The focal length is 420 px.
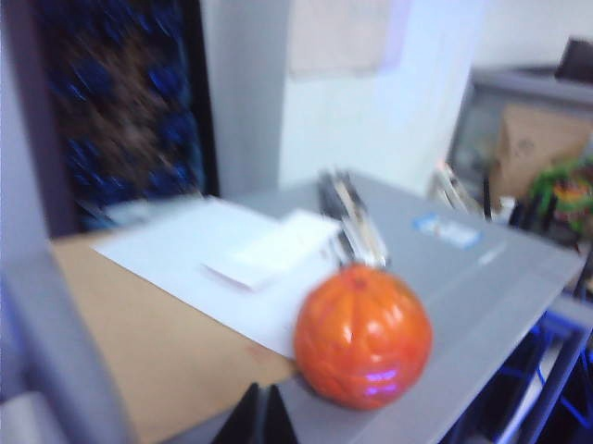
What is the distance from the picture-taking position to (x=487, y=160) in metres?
1.207

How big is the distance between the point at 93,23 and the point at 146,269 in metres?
0.351

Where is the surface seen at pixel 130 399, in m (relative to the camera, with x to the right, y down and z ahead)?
(-0.094, 0.095, 0.228)

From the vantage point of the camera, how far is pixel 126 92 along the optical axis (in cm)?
54.8

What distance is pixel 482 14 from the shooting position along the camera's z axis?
3.041 feet

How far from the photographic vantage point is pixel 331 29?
64.8 cm

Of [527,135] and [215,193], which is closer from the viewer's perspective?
[215,193]

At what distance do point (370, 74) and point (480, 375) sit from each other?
0.602m

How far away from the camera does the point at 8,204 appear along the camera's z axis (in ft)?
1.874

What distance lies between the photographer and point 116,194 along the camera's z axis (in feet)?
1.800

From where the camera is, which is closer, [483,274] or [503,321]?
[503,321]

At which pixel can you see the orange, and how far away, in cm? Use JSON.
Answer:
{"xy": [363, 336], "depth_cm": 20.4}

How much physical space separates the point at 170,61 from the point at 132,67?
5.5 centimetres

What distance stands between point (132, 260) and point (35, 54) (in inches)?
11.72

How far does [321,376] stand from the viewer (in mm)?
214

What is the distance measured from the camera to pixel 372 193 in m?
0.539

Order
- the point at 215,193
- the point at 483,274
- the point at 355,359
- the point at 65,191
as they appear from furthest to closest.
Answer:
the point at 215,193, the point at 65,191, the point at 483,274, the point at 355,359

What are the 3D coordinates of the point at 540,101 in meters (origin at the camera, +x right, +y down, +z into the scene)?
(0.595, -0.308, 1.066)
